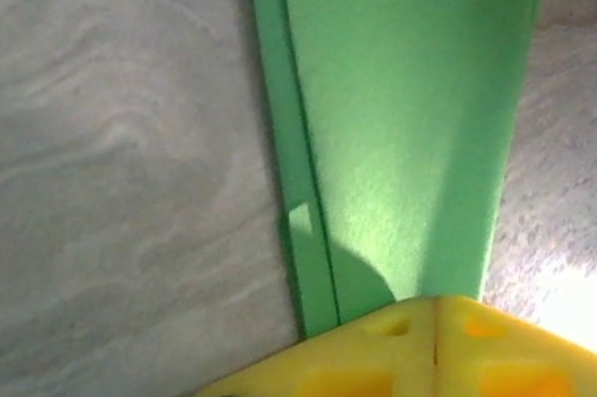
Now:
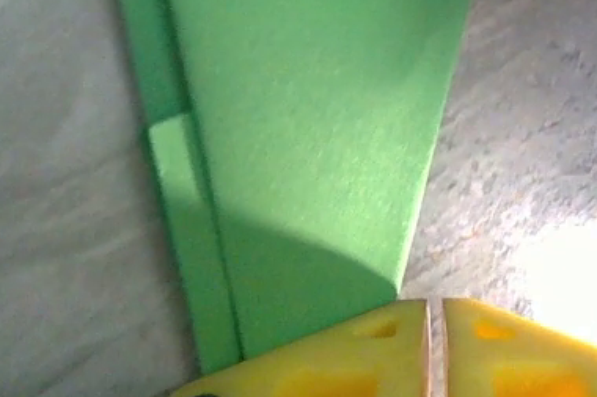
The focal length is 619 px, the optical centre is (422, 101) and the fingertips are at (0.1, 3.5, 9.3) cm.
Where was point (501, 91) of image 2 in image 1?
[543, 153]
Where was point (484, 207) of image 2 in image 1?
[528, 256]
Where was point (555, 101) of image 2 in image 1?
[586, 160]
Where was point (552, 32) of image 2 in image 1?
[583, 100]
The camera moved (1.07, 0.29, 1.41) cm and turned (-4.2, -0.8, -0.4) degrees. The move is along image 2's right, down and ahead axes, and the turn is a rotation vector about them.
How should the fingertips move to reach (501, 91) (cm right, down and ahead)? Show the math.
Same point in image 1: (543, 153)
Lens distortion: small
With the camera's turn undone = (543, 153) rotated by (4.2, 0.8, 0.4) degrees = (551, 108)
Disparity in x = 551 − 501 = 50 px
Pixels from centre = 551 − 422 = 129 px
Depth = (focal length × move right − pixels from centre × move ahead) ÷ disparity = (619 × 1.07 − 129 × 1.41) ÷ 50 = (662.33 − 181.89) ÷ 50 = 480.44 ÷ 50 = 9.6 cm
Right of the camera = (x − centre x) × depth ÷ focal length = (501 − 422) × 9.6 ÷ 619 = 1.2 cm
Down from the camera = (y − centre y) × depth ÷ focal length = (91 − 101) × 9.6 ÷ 619 = -0.2 cm
From the fingertips = (right, down, depth) − fingertips = (1.2, -0.2, 9.6) − (0.1, 3.5, 9.3) = (1.1, -3.7, 0.3) cm
Between the fingers? no
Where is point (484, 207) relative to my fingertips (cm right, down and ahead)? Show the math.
Same point in image 1: (528, 256)
Lens distortion: small
With the camera's turn undone = (528, 256) rotated by (4.2, 0.8, 0.4) degrees = (534, 210)
Disparity in x = 534 − 484 = 50 px
Pixels from centre = 534 − 422 = 112 px
Depth = (focal length × move right − pixels from centre × move ahead) ÷ disparity = (619 × 1.07 − 112 × 1.41) ÷ 50 = (662.33 − 157.92) ÷ 50 = 504.41 ÷ 50 = 10.1 cm
Right of the camera = (x − centre x) × depth ÷ focal length = (484 − 422) × 10.1 ÷ 619 = 1.0 cm
Down from the camera = (y − centre y) × depth ÷ focal length = (207 − 101) × 10.1 ÷ 619 = 1.7 cm
From the fingertips = (right, down, depth) − fingertips = (1.0, 1.7, 10.1) − (0.1, 3.5, 9.3) = (0.9, -1.8, 0.8) cm
Between the fingers? maybe
